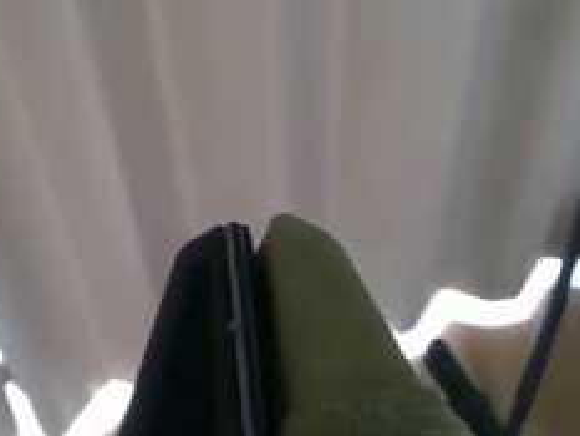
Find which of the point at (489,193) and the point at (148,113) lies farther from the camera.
The point at (489,193).

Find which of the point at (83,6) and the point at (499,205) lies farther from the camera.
The point at (499,205).

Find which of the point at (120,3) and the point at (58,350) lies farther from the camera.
The point at (58,350).

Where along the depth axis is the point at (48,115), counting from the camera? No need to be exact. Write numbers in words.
Eighty-two centimetres.

